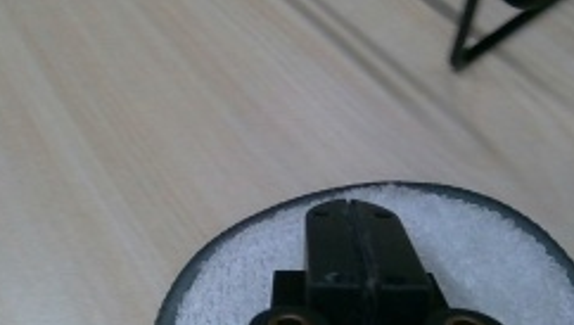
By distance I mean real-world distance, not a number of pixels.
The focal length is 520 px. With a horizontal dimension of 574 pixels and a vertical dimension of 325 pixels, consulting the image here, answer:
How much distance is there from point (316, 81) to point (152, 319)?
0.086 m

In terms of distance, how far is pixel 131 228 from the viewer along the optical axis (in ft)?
0.469

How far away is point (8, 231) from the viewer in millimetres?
146

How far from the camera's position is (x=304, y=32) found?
0.176m

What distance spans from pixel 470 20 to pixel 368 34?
0.038 m

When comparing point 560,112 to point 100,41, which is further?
point 100,41

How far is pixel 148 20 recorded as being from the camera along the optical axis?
185 mm

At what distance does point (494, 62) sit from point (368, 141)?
4.9 cm

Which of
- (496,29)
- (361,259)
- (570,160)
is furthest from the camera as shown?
(496,29)

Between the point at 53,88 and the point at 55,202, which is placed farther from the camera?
the point at 53,88

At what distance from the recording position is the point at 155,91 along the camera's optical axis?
0.168m

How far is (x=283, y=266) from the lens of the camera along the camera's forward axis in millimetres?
115

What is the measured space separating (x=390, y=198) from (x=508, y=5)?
8.8 centimetres

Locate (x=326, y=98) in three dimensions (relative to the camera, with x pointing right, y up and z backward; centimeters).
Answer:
(1.2, 2.0, -16.1)

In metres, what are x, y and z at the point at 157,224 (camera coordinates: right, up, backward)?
(-0.036, -0.017, -0.143)

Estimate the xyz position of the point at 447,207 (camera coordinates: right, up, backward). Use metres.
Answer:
(0.039, -0.011, -0.124)

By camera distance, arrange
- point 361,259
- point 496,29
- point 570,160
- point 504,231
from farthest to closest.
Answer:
point 496,29 > point 570,160 > point 504,231 > point 361,259

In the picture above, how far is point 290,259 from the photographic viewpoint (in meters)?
0.117

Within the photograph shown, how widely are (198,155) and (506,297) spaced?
3.64 inches

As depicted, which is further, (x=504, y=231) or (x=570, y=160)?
(x=570, y=160)

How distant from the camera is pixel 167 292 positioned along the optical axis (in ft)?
0.415

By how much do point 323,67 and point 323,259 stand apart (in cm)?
9.5

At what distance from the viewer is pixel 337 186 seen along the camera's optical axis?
0.472 feet
